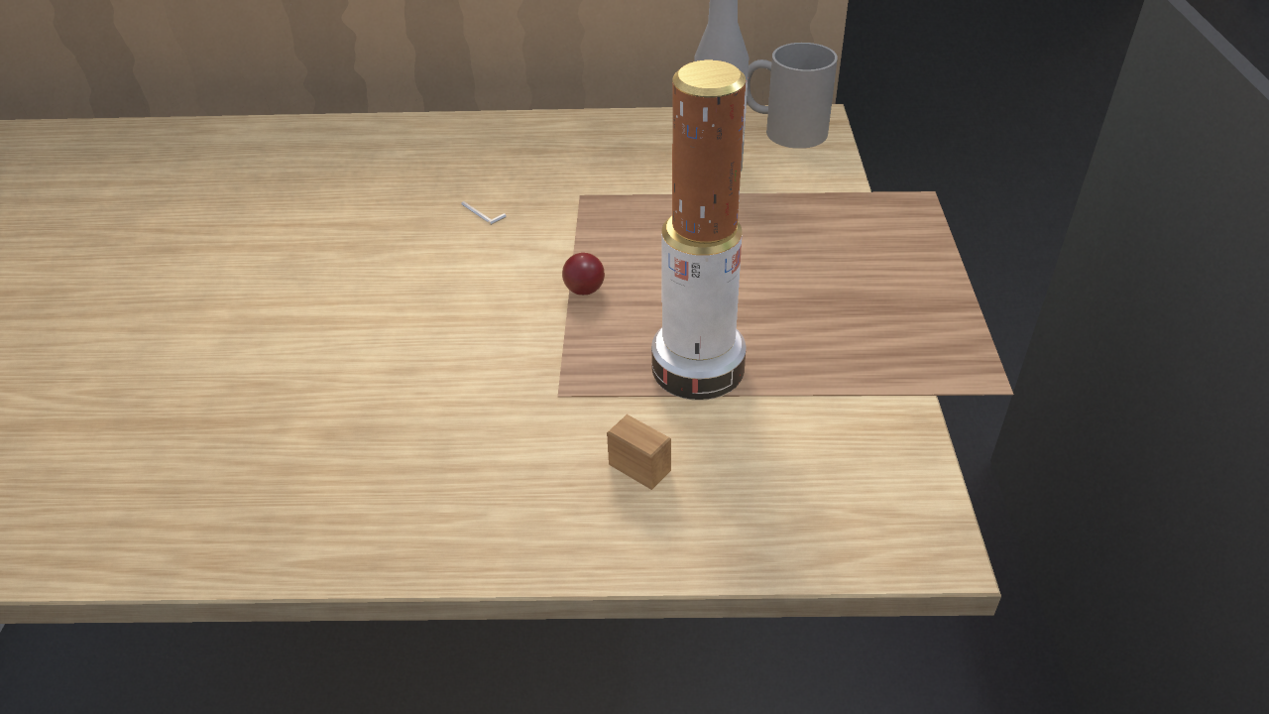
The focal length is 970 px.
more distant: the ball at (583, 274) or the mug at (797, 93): The mug
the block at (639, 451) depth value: 76.9 cm
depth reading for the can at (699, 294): 79.7 cm
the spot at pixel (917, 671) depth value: 144.8 cm
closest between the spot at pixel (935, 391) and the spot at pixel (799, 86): The spot at pixel (935, 391)
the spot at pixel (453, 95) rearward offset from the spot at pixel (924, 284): 39.3 cm
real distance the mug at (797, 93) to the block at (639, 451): 56.6 cm
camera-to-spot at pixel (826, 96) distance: 115.0 cm
